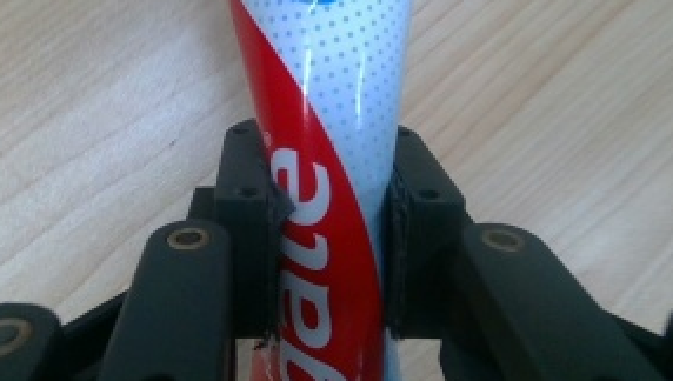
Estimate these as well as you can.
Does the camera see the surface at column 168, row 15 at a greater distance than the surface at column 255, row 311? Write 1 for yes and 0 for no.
1

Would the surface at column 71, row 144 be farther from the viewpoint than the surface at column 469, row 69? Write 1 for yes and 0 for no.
0

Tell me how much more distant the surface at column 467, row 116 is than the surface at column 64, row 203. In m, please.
0.028

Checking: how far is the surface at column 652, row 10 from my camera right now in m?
0.185

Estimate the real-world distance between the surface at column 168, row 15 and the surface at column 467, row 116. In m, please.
0.099

